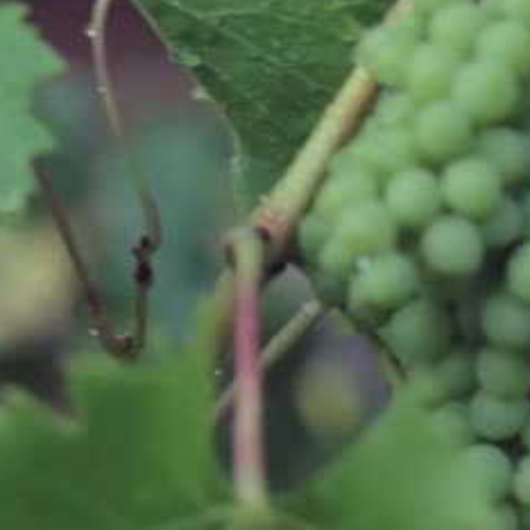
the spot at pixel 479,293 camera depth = 61 cm
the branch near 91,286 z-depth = 69 cm
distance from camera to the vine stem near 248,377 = 59 cm
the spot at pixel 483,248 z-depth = 60 cm
